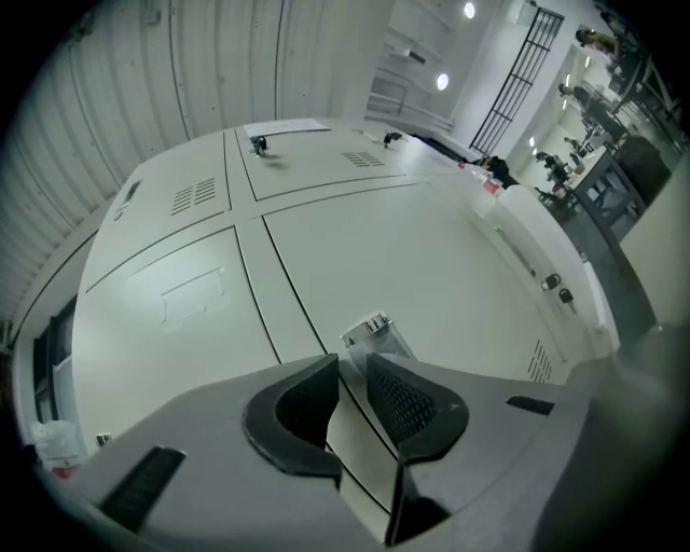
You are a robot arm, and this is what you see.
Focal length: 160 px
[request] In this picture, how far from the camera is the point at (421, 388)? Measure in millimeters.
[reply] 57 millimeters or so.
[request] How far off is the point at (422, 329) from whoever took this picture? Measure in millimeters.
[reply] 123 millimeters or so.
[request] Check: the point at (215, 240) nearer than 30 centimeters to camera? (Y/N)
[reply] Y
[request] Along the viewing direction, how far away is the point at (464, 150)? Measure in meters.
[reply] It's roughly 3.490 meters from the lens.
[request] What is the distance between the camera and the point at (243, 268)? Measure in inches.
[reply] 5.0 inches or so.
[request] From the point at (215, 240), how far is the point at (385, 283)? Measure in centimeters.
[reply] Approximately 17.0 centimeters.
